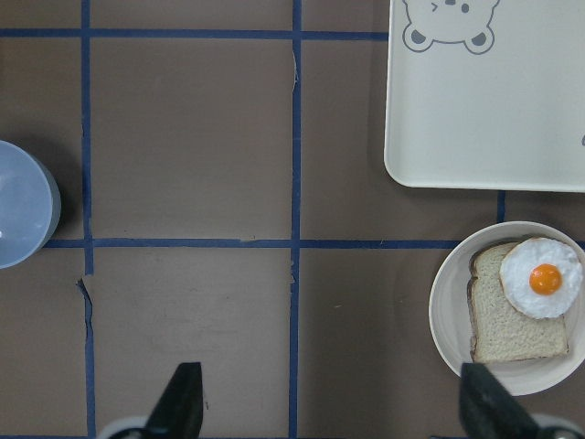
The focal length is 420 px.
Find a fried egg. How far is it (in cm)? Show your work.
Location: (541, 270)
Edges: (523, 313), (558, 241)
Apparent size = √((558 − 523)² + (313 − 241)²) = 80 px
Real size ≈ 8.9 cm
Depth = focal length × real size / apparent size = 420 × 8.9 / 80 = 46.7 cm
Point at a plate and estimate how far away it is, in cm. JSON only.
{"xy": [525, 377], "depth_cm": 49.0}
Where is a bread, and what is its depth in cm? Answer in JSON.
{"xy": [506, 336], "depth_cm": 48.2}
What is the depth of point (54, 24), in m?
0.48
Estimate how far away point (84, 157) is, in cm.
48.6
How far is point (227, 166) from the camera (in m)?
0.49
